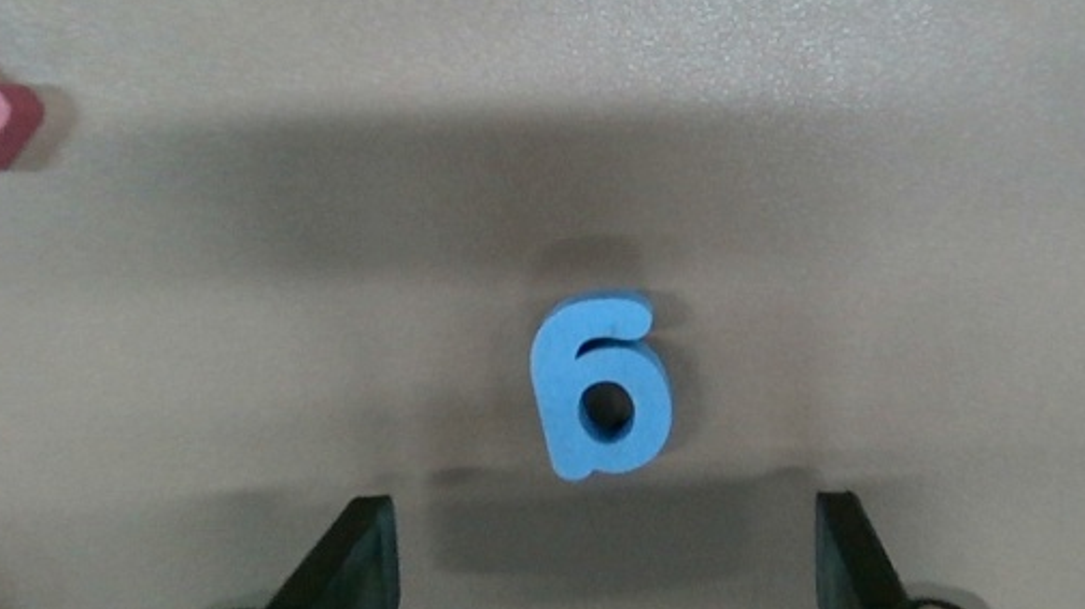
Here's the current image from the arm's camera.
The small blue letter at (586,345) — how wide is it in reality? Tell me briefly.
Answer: I'd say 2.3 centimetres.
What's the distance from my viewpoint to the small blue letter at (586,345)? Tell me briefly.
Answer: I'd say 15.0 centimetres.
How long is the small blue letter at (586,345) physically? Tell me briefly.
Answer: Around 3.3 centimetres, longest side.
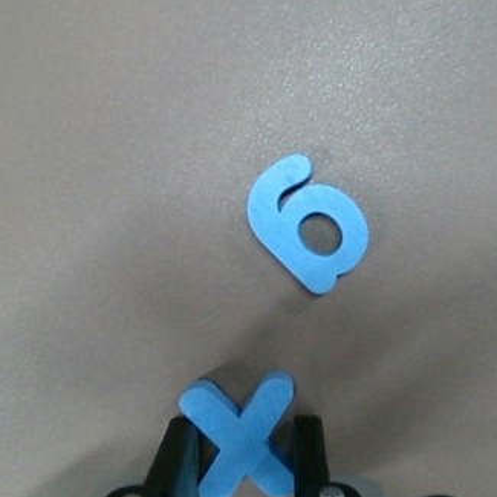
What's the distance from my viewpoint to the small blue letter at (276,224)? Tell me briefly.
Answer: I'd say 14.8 centimetres.
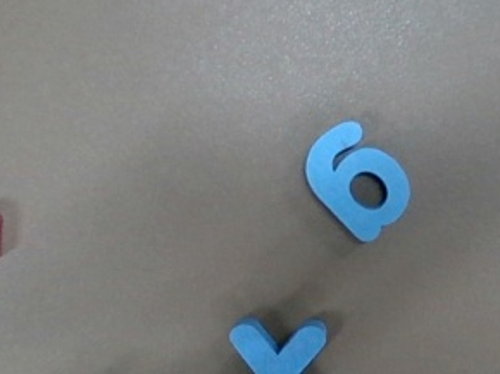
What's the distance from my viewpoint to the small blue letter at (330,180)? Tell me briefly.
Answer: I'd say 19.3 centimetres.
